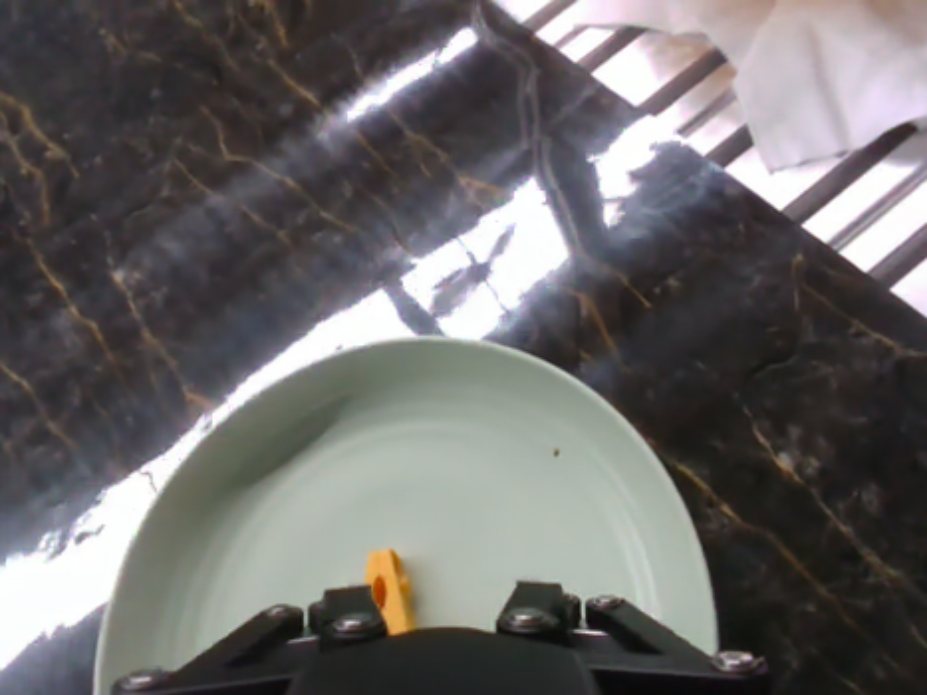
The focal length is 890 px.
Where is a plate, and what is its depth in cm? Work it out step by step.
Pixel: (435, 449)
Endpoints: (134, 539), (673, 484)
Apparent size = sqrt((673 - 134)^2 + (539 - 484)^2) = 542 px
Real size ≈ 18.3 cm
Depth = focal length * real size / apparent size = 890 * 18.3 / 542 = 30.0 cm
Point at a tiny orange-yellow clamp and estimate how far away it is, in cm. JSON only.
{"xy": [386, 576], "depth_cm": 29.8}
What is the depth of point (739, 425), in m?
0.30
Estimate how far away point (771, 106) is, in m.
0.36
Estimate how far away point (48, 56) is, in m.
0.50
